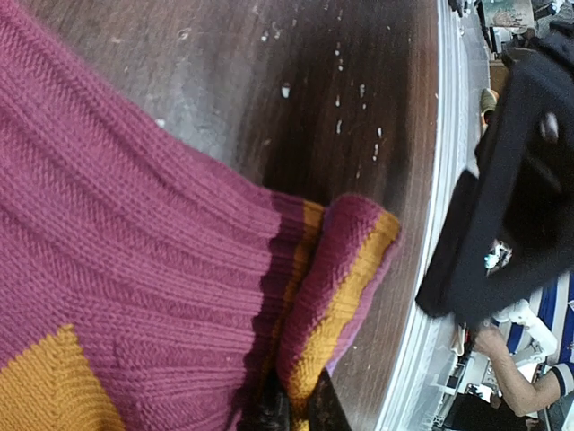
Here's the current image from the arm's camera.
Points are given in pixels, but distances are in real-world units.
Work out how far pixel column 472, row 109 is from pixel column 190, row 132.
0.418m.
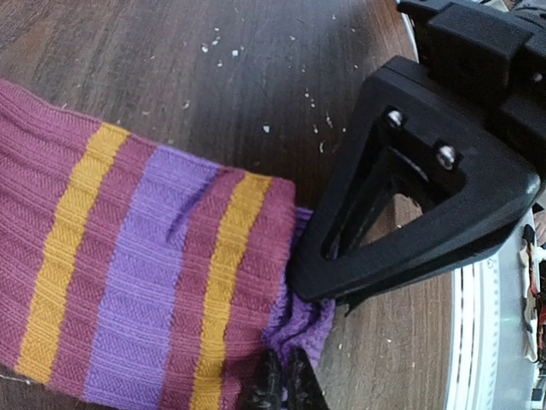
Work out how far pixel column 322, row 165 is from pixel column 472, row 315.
0.194m.
